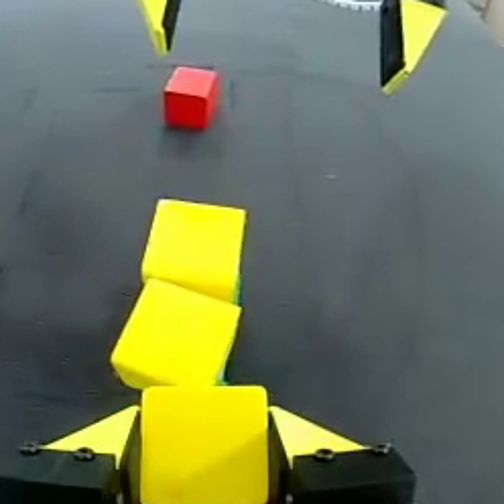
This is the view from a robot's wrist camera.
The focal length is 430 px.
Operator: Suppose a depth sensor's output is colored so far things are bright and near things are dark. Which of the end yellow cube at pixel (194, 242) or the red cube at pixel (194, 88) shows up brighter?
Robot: the red cube
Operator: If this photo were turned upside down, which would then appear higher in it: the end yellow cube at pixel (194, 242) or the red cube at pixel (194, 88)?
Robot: the end yellow cube
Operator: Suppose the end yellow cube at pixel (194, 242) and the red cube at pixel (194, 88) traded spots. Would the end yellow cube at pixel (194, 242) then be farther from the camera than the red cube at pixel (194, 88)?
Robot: yes
